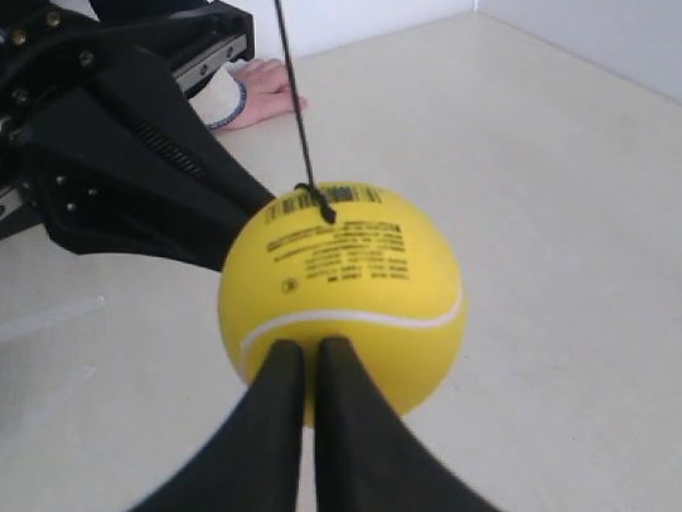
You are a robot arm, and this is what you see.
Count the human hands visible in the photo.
There is one human hand in view.
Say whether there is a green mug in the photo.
No, there is no green mug in the photo.
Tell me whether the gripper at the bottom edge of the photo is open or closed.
The gripper is almost closed, with only a narrow gap between its fingers.
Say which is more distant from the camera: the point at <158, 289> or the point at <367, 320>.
the point at <158, 289>
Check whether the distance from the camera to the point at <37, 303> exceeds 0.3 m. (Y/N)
Y
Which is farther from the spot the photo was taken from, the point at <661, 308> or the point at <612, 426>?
the point at <661, 308>
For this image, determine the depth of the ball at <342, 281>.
0.116 m
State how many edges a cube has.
A cube has twelve edges.
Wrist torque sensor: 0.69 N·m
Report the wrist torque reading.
0.69 N·m
